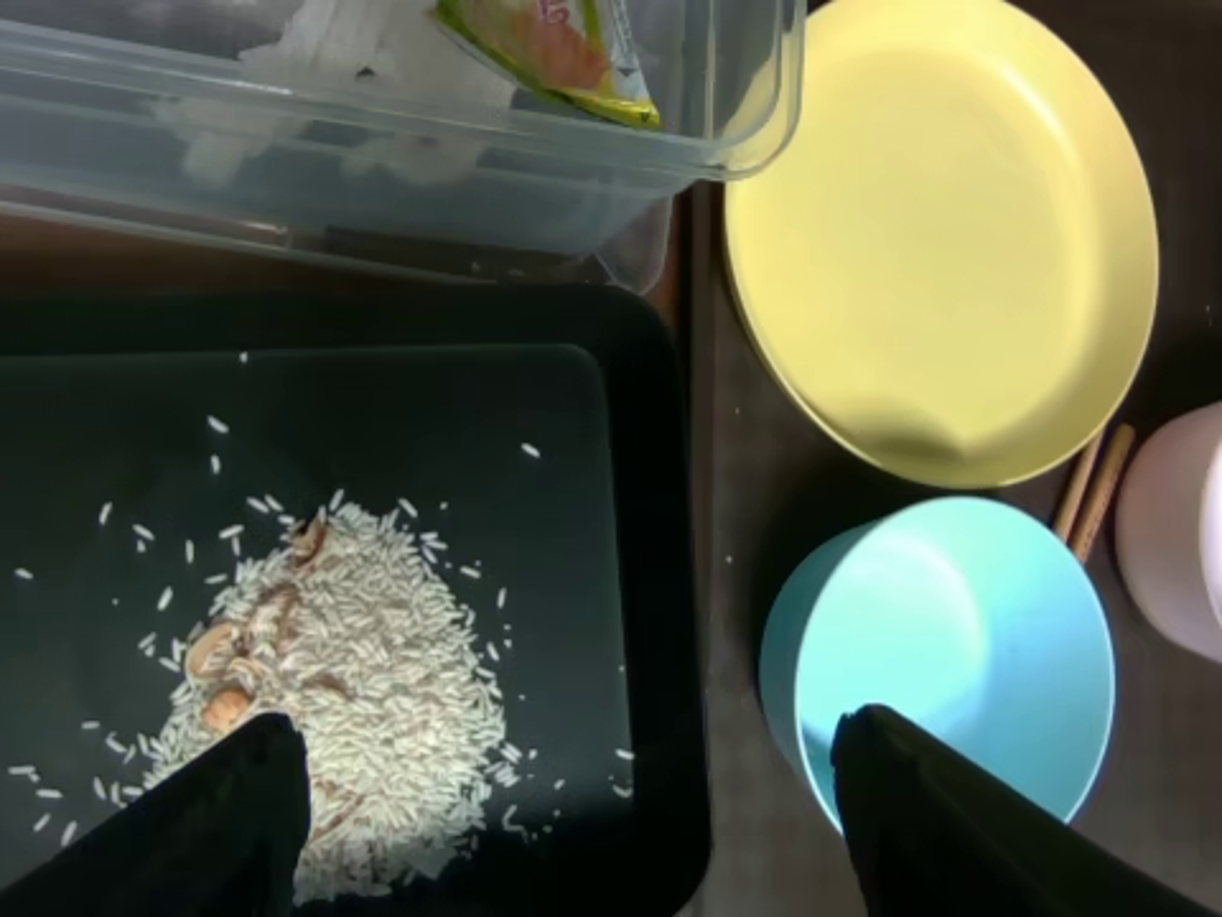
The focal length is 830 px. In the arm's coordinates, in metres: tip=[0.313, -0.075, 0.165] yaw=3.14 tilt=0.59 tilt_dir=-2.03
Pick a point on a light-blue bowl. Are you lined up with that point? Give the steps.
Light-blue bowl: at (940, 622)
Spot straight below the gripper: (406, 606)
Offset right in the picture ≈ 0.187 m
Offset up in the picture ≈ -0.009 m
Picture right, in the arm's axes = (cos(yaw), sin(yaw)) = (cos(3.14), sin(3.14)) = (-1.000, 0.002)
Picture up, in the arm's axes = (-sin(yaw), cos(yaw)) = (-0.002, -1.000)
Move = offset right × picture right + offset up × picture up = 0.187 × (-1.000, 0.002) + (-0.009) × (-0.002, -1.000) = (-0.187, 0.009) m
New position = tip + move = (0.313, -0.075) + (-0.187, 0.009) = (0.126, -0.066) m
Distance to move = √((-0.187)² + 0.009²) = 0.187 m
Lined up (within 0.02 m)? 0.187 ≥ 0.02, so no
